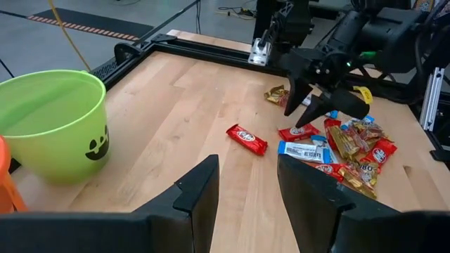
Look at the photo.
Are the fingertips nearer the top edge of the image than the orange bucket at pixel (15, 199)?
Yes
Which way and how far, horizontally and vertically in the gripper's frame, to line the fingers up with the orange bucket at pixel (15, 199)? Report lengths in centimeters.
Left by 22.6 cm and down by 9.2 cm
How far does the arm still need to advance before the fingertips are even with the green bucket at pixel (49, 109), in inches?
9.8 in
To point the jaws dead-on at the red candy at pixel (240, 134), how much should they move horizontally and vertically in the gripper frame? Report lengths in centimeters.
Right by 1.4 cm and down by 10.3 cm
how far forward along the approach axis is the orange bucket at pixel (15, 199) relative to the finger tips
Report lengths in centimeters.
9.5 cm
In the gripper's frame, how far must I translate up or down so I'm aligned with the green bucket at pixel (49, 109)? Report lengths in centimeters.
Down by 3.9 cm
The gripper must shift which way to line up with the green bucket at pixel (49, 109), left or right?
Left
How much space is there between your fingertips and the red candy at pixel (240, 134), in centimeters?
32.3 cm
